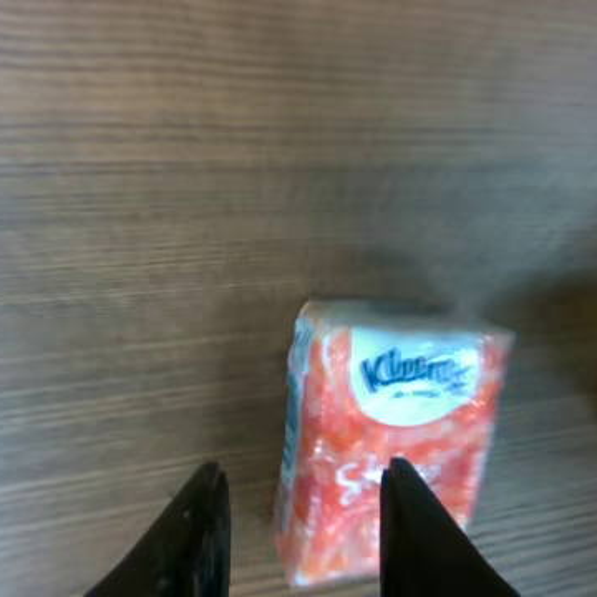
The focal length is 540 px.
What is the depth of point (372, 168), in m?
0.146
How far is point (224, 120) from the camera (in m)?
0.131
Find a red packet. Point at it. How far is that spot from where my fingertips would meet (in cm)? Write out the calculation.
Where the fingertips would meet: pixel (304, 490), depth ≈ 9.5 cm
Red packet: pixel (395, 378), depth ≈ 13.0 cm
Forward = object depth − fingertip depth = 13.0 − 9.5 = 3.5 cm
Right of the fingertips ≈ 2.2 cm
Down from the fingertips ≈ -1.5 cm
Straight-line distance = √(forward² + right² + down²) = √(3.5² + 2.2² + (-1.5)²) = 4.4 cm
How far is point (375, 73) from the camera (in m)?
0.140
